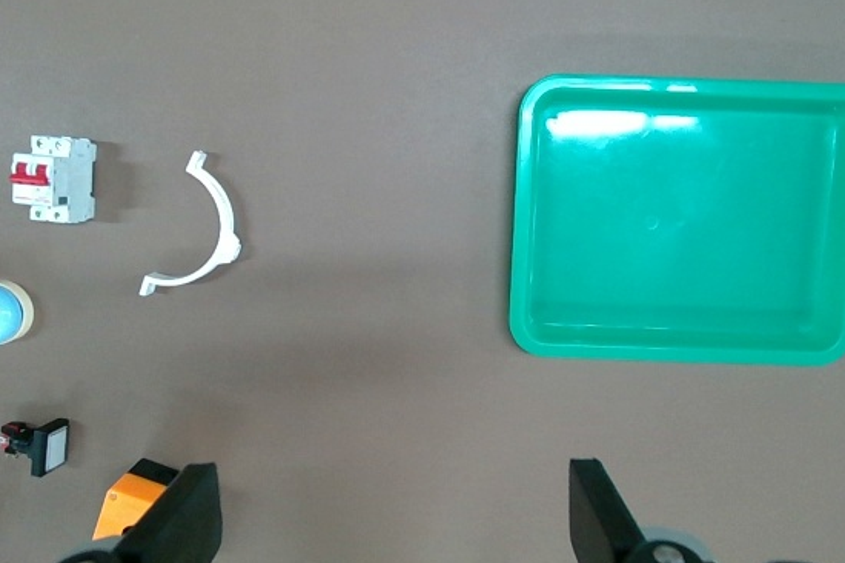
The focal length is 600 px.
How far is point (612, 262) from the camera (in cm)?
58.9
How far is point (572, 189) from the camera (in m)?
0.580
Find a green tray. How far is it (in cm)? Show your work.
Location: (601, 123)
Edges: (691, 358), (701, 80)
Span in the image = sqrt((701 - 691)^2 + (358 - 80)^2) = 278 px
Physical span ≈ 26.2 cm
Distance from the camera = focal length * physical span / span in the image = 600 * 26.2 / 278 = 56.5 cm
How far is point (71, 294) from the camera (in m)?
0.606
